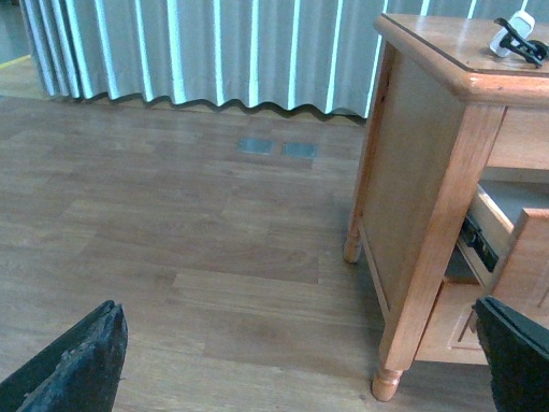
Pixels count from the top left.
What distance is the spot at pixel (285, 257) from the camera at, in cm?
100.6

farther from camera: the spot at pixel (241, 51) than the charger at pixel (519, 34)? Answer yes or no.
yes

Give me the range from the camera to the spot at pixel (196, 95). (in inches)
77.0

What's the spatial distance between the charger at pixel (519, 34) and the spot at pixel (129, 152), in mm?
1284

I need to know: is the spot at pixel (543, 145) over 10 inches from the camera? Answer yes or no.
yes

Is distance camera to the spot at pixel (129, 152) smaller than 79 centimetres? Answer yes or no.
no

